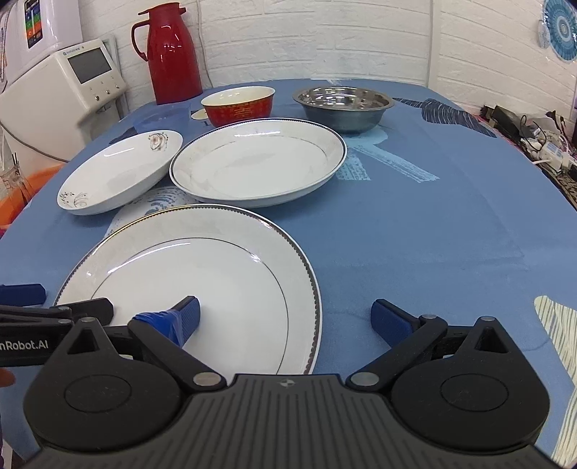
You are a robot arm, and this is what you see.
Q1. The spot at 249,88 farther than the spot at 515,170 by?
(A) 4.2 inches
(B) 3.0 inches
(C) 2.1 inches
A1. A

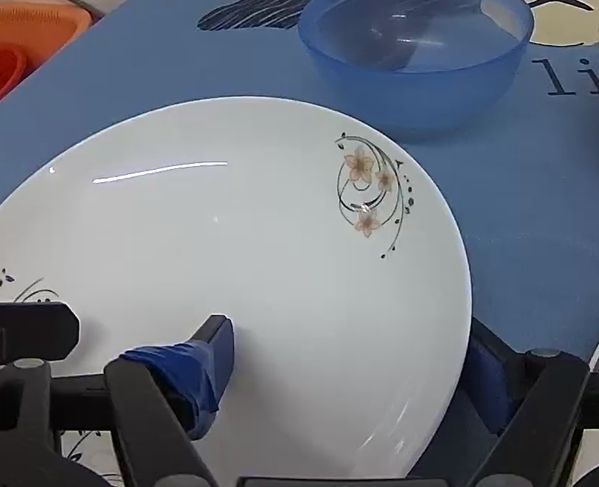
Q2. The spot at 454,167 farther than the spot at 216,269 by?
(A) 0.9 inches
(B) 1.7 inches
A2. B

